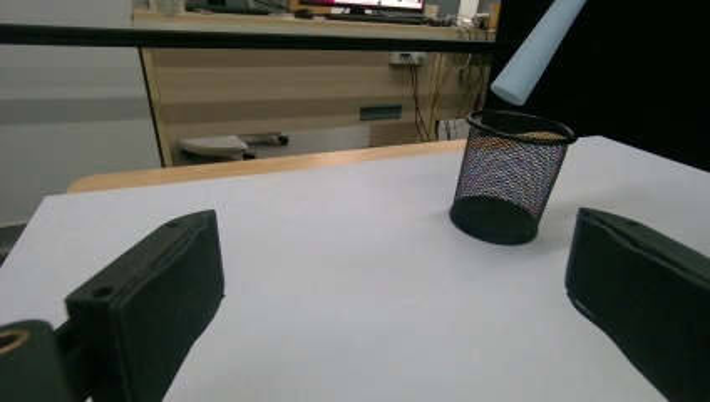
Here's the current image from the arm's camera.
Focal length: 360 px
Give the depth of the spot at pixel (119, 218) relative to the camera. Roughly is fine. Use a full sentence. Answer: The spot at pixel (119, 218) has a depth from the camera of 32 centimetres.
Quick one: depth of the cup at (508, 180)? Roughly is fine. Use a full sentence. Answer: In this image, the depth of the cup at (508, 180) is roughly 30 centimetres.
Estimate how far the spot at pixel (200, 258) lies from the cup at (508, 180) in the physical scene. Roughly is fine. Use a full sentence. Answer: The cup at (508, 180) and the spot at pixel (200, 258) sit about 27 centimetres from each other.
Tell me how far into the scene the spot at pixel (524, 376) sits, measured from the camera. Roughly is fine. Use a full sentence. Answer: The depth of the spot at pixel (524, 376) is 20 centimetres.
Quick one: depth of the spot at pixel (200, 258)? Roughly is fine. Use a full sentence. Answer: The camera depth at the spot at pixel (200, 258) is 8 centimetres.
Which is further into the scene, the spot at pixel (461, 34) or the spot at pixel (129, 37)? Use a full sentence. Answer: Of the spot at pixel (461, 34) and the spot at pixel (129, 37), the one farther from the camera is the spot at pixel (461, 34).
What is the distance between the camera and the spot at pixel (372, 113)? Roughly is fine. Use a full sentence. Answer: The distance between the camera and the spot at pixel (372, 113) comes out to 163 centimetres.
